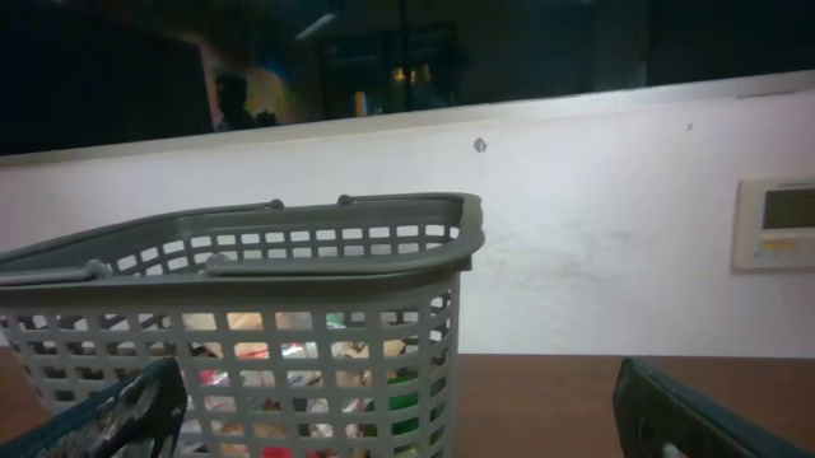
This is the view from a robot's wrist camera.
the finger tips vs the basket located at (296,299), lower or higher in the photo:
Lower.
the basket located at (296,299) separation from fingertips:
18.3 cm.
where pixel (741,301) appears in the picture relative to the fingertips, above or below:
Above.
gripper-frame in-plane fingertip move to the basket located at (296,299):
Left: 7.0 cm, down: 8.0 cm.
